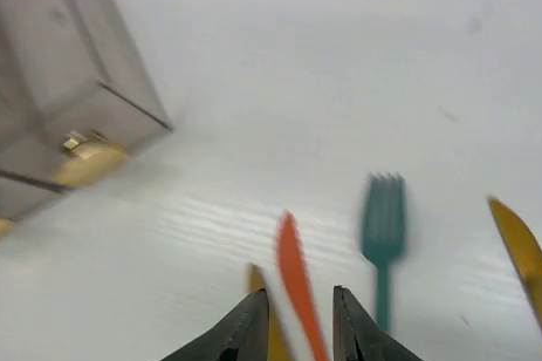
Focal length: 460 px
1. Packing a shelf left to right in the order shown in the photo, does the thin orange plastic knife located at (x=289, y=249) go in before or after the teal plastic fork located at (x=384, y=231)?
Before.
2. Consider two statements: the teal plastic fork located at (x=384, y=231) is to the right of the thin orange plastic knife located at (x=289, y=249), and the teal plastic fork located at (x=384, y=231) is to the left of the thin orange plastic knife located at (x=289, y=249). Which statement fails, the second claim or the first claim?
The second claim.
